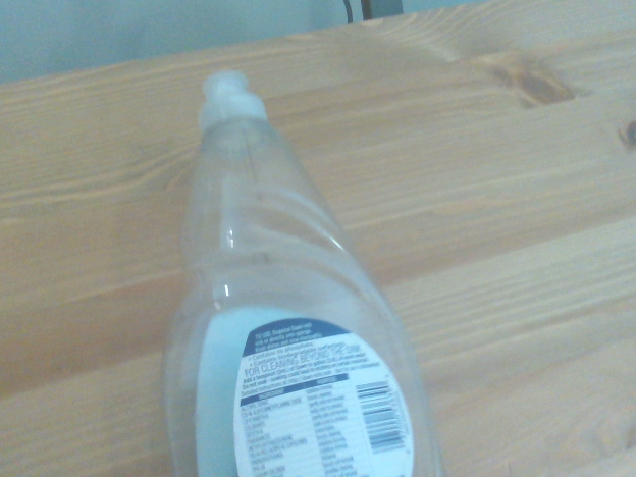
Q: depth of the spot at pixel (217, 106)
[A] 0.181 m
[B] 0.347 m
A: [B]
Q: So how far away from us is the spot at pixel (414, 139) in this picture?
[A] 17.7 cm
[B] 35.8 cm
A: [B]
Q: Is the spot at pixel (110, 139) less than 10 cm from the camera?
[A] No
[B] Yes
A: [A]
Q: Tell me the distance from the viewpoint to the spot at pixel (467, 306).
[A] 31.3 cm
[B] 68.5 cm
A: [A]
